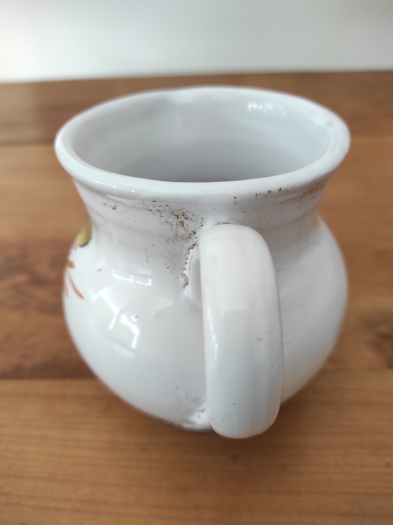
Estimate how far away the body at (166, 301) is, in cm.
15.1
